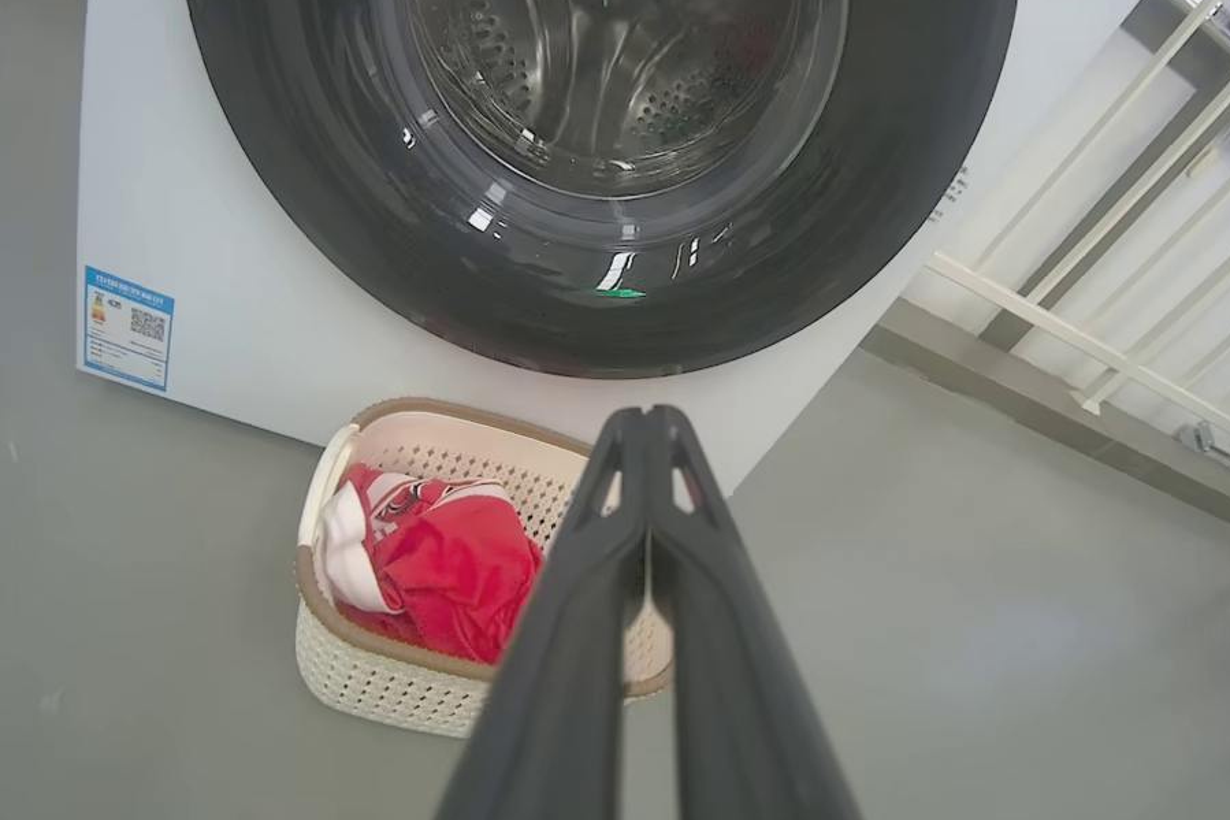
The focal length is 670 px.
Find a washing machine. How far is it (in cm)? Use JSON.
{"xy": [557, 107], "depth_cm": 51.4}
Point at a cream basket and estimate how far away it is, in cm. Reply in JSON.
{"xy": [381, 678], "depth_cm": 44.1}
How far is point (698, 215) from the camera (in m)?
0.532
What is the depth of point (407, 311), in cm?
51.1
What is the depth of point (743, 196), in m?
0.512
